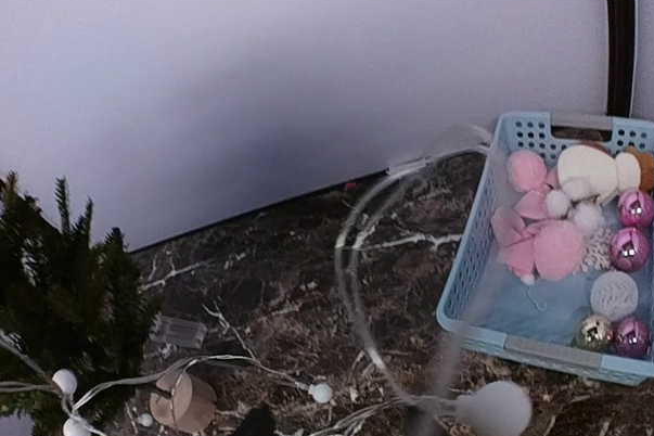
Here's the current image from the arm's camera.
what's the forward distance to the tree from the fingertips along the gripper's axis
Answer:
14.1 cm
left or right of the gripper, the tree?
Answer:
Left
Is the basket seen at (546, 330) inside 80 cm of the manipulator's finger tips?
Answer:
Yes
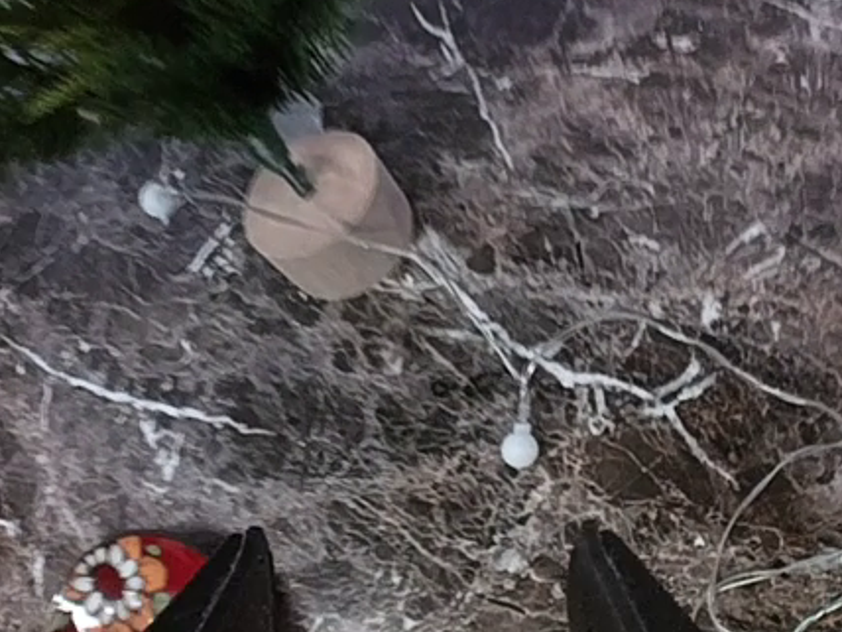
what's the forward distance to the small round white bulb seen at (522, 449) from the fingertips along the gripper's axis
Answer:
14.7 cm
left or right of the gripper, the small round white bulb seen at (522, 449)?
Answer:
Right
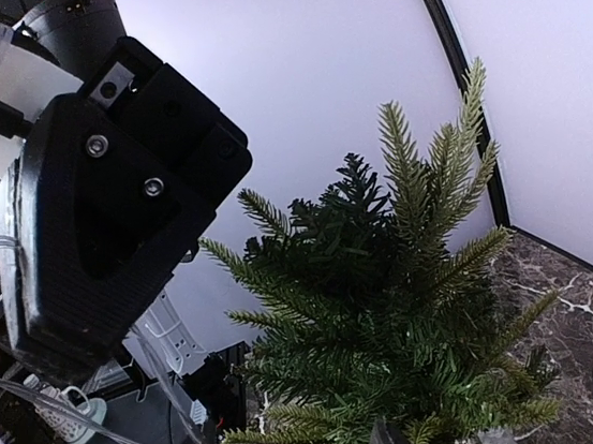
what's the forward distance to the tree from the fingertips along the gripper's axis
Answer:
10.6 cm
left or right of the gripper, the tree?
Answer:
Right
